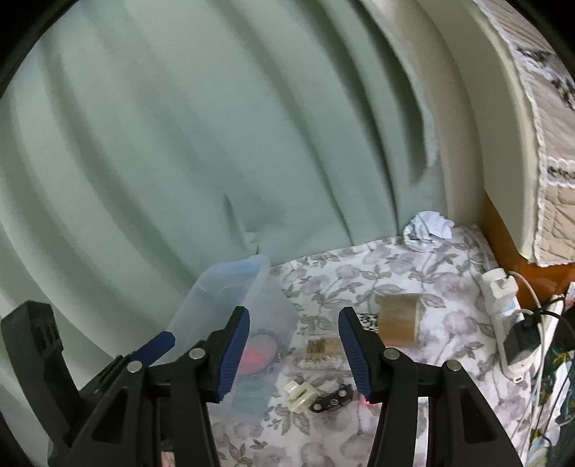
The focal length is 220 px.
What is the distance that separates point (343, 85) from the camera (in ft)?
0.872

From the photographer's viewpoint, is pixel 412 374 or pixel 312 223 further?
pixel 312 223

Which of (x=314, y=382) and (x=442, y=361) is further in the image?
(x=314, y=382)

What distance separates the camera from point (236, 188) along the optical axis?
0.472m

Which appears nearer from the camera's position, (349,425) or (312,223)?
(349,425)

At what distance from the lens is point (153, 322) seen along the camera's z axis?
44.9 centimetres

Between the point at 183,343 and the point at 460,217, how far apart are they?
2.188 feet

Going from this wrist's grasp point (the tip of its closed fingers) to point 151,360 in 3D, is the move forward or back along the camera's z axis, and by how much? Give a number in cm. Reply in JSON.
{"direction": "forward", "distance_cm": 2.7}

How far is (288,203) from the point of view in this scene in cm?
47.2

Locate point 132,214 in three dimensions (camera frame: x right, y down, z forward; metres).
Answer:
(-0.397, -0.095, 0.432)

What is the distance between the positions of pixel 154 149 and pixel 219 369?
0.524 meters

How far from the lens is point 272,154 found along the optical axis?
1.331ft

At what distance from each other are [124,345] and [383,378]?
51.4 centimetres

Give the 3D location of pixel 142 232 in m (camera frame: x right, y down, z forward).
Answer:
(-0.368, -0.048, 0.449)

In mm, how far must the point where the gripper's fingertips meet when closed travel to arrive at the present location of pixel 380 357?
63

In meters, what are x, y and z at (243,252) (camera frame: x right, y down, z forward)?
(-0.144, -0.002, 0.637)

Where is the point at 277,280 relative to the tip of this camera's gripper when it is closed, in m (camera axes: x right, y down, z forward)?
(-0.042, 0.040, 0.471)

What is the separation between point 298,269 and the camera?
0.591 m

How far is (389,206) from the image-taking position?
1.351 ft

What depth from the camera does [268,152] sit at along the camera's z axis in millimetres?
402

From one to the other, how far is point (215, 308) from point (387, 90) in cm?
56.0

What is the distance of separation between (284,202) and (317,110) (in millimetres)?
219

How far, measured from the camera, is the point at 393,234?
468 mm

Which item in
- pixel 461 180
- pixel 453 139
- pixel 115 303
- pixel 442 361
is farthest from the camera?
pixel 115 303

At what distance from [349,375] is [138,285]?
48.4 centimetres

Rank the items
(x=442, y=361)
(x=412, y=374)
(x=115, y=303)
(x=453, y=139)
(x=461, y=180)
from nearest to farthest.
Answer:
(x=412, y=374) → (x=442, y=361) → (x=453, y=139) → (x=461, y=180) → (x=115, y=303)

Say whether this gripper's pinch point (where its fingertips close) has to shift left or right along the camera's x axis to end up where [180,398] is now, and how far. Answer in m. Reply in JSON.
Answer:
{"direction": "left", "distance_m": 0.037}
